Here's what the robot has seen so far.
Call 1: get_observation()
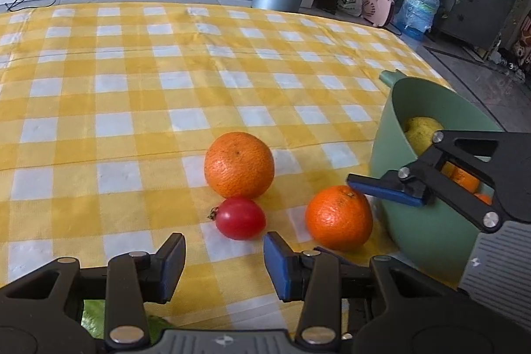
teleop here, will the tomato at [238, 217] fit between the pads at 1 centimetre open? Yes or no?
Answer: No
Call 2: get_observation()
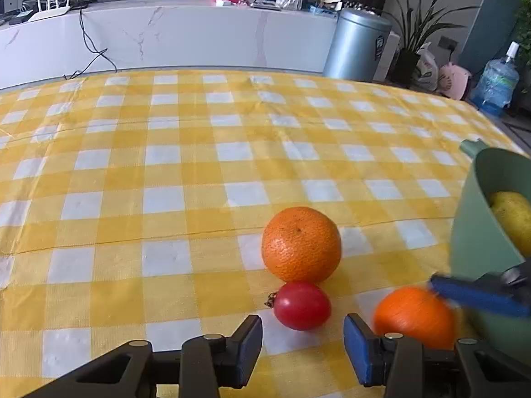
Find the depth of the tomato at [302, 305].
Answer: Around 17 centimetres
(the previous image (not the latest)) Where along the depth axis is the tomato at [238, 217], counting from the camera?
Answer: Around 19 centimetres
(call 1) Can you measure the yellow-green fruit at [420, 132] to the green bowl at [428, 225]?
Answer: Around 11 centimetres
